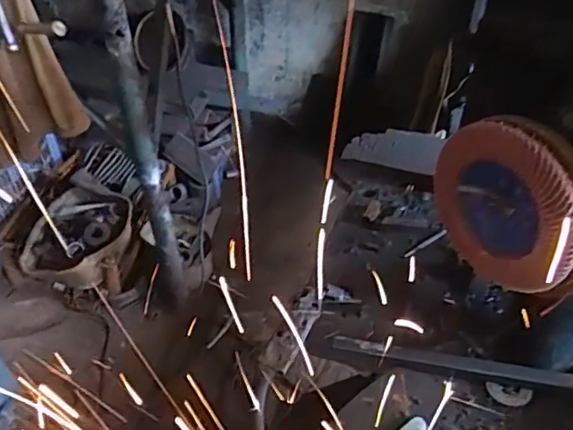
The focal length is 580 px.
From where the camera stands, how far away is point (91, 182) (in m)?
1.512

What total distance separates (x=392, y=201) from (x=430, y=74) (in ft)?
4.088

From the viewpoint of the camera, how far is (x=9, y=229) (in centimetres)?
140.5

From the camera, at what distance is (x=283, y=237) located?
1736mm

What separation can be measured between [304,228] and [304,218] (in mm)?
30

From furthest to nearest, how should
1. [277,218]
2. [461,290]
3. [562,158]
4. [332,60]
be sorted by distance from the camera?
1. [332,60]
2. [277,218]
3. [461,290]
4. [562,158]

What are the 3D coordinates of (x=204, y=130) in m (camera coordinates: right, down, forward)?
(-0.241, -0.249, 1.707)

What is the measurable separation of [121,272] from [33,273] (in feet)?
0.761

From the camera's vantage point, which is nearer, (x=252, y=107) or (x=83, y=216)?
(x=83, y=216)

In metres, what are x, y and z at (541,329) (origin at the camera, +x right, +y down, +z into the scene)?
(0.152, 0.068, 0.351)

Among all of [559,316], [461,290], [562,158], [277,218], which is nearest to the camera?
[562,158]

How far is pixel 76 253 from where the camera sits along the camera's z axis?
137.8cm

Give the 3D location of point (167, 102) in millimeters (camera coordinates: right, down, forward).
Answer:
(-335, -316, 1630)

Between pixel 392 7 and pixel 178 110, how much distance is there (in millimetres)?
740

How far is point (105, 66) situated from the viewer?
1.930m

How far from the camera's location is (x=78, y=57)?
1972mm

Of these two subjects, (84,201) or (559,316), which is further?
(84,201)

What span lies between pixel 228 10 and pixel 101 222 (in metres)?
0.764

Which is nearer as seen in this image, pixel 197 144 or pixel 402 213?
pixel 402 213

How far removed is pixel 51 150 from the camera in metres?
1.697

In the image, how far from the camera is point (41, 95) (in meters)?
1.025

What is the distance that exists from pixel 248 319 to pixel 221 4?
983 mm

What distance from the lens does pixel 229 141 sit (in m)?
1.709
